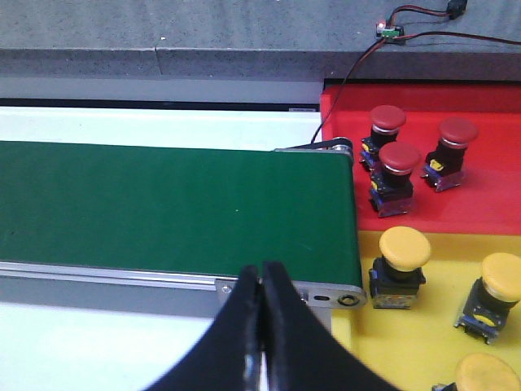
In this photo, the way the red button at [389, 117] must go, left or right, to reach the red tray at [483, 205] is right.
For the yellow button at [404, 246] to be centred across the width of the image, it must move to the left.
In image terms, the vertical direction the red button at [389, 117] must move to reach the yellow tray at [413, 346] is down.
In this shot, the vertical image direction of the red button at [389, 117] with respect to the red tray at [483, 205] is up.
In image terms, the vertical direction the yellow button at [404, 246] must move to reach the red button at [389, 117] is up.
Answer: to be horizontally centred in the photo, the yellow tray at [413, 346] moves left.
